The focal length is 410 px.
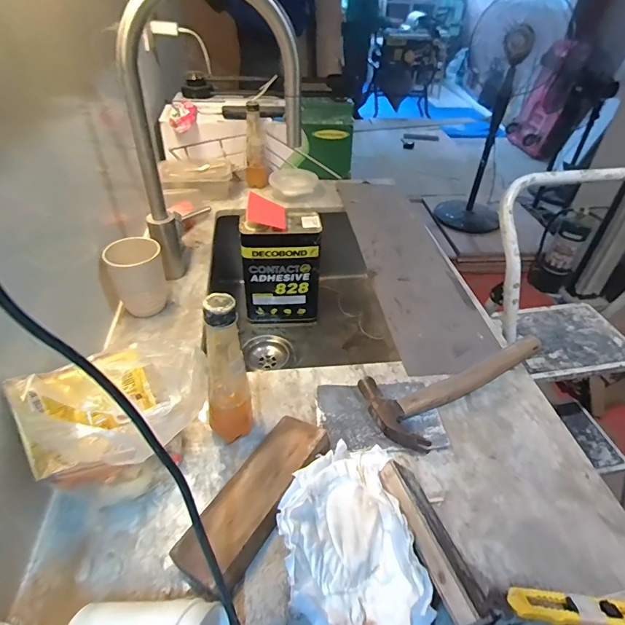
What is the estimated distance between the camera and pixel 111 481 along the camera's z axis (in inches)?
15.56

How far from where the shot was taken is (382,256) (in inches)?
31.75

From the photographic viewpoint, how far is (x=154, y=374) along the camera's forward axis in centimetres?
43.8

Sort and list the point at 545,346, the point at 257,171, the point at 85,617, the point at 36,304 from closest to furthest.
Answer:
the point at 85,617
the point at 36,304
the point at 545,346
the point at 257,171

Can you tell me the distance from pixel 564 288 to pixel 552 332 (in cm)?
158.4

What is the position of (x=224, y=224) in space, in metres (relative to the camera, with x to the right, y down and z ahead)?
(-0.213, -0.213, 1.004)

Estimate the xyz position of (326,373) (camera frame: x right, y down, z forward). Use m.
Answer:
(0.019, 0.083, 0.565)

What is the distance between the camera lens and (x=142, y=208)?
77.4 cm

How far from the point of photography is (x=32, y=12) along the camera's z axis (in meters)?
0.577

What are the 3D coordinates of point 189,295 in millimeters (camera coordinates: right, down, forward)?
(-202, -28, 681)

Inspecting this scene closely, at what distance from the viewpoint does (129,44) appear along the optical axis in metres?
0.500

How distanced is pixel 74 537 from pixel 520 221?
2800 mm

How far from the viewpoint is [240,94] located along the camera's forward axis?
1055 millimetres

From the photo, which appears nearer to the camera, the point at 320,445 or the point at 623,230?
the point at 320,445

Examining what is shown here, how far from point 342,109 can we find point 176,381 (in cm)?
84.3

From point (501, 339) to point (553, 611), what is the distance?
0.372m

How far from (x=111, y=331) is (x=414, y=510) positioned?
46.4cm

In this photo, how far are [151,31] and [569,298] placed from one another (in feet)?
7.498

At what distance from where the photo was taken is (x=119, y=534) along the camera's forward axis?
1.281ft

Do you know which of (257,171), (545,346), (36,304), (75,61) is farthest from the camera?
(257,171)

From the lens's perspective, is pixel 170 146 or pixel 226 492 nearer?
pixel 226 492

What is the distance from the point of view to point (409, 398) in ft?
1.702

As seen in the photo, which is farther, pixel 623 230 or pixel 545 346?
pixel 623 230
